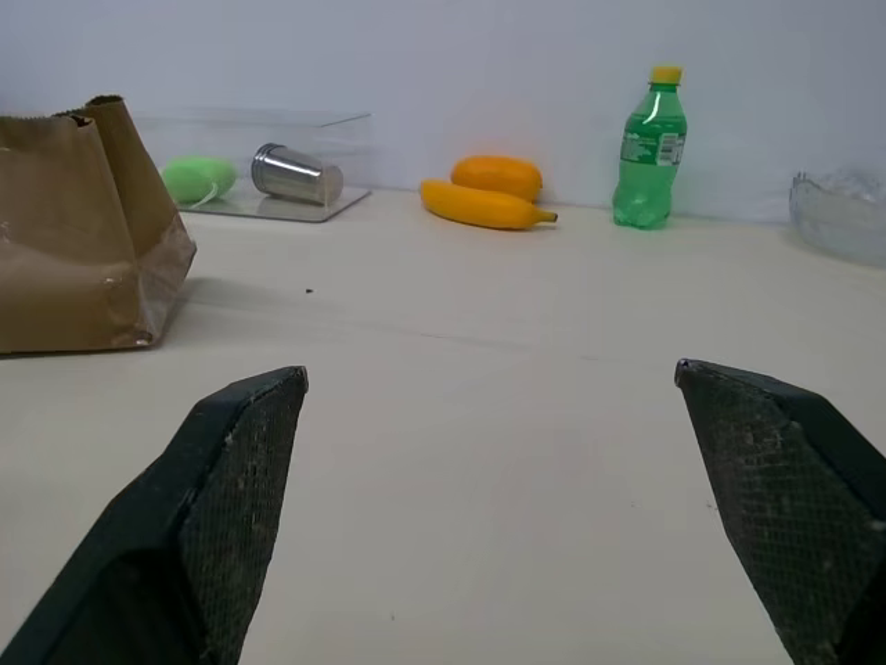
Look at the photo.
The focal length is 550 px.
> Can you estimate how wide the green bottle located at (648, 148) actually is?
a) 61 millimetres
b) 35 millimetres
a
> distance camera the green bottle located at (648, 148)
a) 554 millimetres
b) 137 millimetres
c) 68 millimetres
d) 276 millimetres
a
